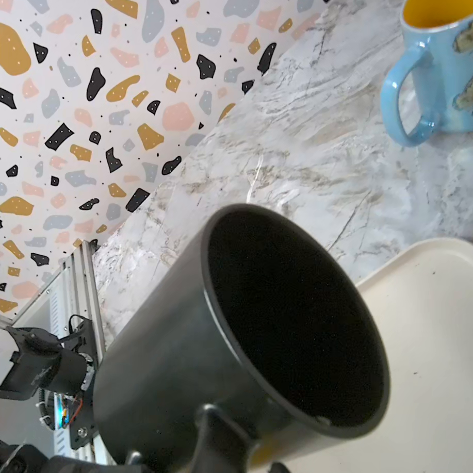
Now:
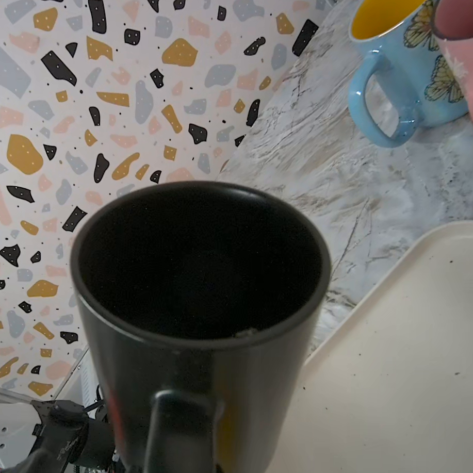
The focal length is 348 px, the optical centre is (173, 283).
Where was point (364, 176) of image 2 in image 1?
[371, 165]
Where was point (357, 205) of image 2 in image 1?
[358, 193]
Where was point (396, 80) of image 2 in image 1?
[431, 79]
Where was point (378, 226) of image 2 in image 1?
[375, 220]
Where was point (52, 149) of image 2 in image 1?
[43, 51]
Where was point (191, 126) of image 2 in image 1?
[200, 57]
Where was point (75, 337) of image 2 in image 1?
[46, 260]
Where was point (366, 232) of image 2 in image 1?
[362, 224]
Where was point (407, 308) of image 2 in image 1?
[385, 306]
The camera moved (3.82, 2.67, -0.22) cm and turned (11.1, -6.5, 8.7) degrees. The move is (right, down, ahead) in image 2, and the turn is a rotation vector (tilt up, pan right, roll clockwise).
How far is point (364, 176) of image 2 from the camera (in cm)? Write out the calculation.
Same point in image 1: (371, 165)
Lens distortion: small, but non-square pixels can throw off triangulation
Depth ≈ 38.4 cm
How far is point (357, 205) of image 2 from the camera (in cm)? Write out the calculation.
Same point in image 1: (358, 193)
Lens distortion: small, but non-square pixels can throw off triangulation
Depth ≈ 37.6 cm
